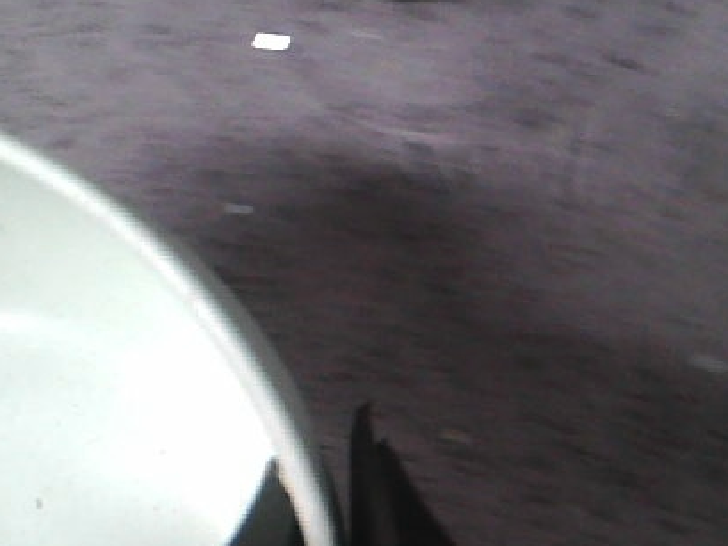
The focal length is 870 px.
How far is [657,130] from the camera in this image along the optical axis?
193 millimetres

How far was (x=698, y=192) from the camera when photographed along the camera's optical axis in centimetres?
18.9

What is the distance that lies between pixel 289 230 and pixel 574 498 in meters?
0.09

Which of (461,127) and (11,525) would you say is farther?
(461,127)

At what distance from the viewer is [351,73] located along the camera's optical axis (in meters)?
0.21

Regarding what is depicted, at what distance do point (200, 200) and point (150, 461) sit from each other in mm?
81

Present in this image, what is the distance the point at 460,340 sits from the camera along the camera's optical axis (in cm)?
19.4

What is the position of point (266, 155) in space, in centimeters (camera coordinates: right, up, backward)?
(-2.4, 2.8, -21.0)

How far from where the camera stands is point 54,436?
15.4 centimetres

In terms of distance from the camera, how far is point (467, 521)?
18.8 cm

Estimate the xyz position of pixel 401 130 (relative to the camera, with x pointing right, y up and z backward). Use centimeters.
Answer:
(0.9, 3.3, -20.4)

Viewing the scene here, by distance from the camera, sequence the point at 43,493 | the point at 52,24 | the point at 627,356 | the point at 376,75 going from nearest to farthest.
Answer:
1. the point at 43,493
2. the point at 627,356
3. the point at 376,75
4. the point at 52,24

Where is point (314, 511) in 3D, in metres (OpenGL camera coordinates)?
(-0.005, -0.026, -0.094)

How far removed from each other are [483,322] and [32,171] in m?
0.12

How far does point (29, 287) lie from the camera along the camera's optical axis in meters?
0.14

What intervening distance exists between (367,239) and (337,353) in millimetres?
27

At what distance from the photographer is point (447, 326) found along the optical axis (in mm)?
195

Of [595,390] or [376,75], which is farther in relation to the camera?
[376,75]

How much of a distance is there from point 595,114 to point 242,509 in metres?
0.12

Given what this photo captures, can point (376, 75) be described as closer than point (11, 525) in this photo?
No

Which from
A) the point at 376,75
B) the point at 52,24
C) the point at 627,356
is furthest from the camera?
the point at 52,24

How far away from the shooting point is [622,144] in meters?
0.19
